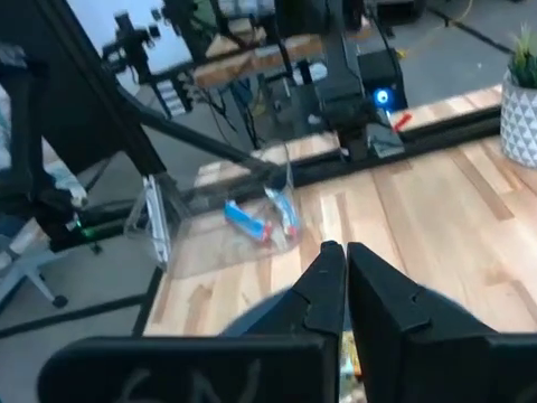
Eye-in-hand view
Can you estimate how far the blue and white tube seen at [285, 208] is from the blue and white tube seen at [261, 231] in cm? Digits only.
5.2
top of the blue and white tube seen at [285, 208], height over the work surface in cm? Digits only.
6.3
